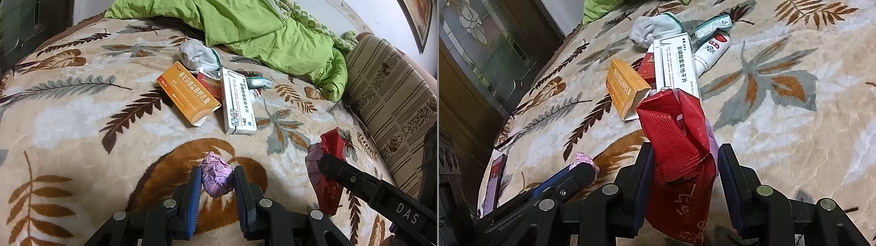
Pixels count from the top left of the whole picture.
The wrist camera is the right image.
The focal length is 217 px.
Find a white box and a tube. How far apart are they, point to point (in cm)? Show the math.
White box: pixel (677, 65), depth ≈ 27.5 cm
Tube: pixel (712, 52), depth ≈ 29.0 cm
Offset across the image ≈ 5.1 cm
Depth offset = 29.0 - 27.5 = 1.5 cm
Total distance = √(offset across the image² + depth offset²) = √(5.1² + 1.5²) = 5.3 cm
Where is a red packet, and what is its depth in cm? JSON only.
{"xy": [680, 165], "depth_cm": 10.3}
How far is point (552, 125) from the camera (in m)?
0.34
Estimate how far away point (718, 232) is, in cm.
14.0
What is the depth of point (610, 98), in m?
0.33
